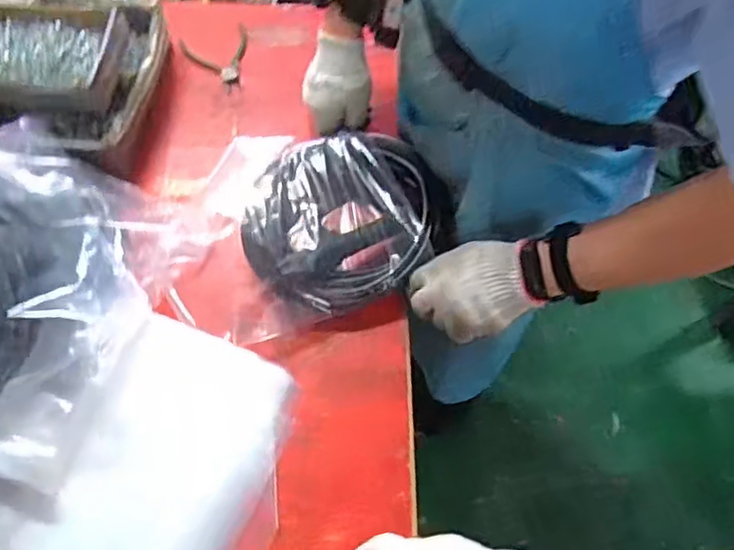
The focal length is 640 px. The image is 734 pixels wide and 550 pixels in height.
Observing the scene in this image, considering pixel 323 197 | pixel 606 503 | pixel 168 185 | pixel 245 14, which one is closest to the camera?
pixel 323 197

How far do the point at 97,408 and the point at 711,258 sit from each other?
1.926ft

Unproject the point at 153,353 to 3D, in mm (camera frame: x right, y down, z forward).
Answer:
(-227, 84, 675)

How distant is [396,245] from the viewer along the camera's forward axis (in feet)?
2.436

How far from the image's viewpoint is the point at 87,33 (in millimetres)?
796

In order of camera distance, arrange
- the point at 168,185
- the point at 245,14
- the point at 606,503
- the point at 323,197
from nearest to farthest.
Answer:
1. the point at 323,197
2. the point at 168,185
3. the point at 245,14
4. the point at 606,503

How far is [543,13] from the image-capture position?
19.90 inches

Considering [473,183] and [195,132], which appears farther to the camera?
[195,132]

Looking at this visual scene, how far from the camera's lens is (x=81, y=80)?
0.766 metres

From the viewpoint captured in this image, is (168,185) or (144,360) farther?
(168,185)

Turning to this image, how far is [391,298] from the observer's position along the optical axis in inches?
29.01

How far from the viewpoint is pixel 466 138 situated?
2.149 ft

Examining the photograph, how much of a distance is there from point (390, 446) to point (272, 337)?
0.176 meters

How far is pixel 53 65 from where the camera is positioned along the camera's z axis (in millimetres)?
778

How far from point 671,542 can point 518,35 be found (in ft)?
4.765

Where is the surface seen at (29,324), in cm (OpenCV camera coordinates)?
(-32.4, 4.8, 60.6)

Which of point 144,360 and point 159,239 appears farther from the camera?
point 159,239

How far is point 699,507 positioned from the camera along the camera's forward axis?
1.559 m

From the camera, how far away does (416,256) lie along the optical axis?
0.731m

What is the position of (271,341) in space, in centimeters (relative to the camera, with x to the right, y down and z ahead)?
(-10.7, 7.4, 71.4)

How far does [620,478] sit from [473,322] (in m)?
1.146

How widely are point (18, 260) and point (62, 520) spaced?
0.261m

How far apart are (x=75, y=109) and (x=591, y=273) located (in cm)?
62.2
